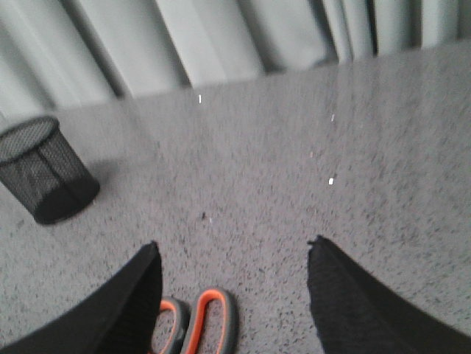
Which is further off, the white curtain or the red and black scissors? the white curtain
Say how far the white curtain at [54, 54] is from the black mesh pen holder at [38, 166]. 319 millimeters
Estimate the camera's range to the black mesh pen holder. 381 millimeters
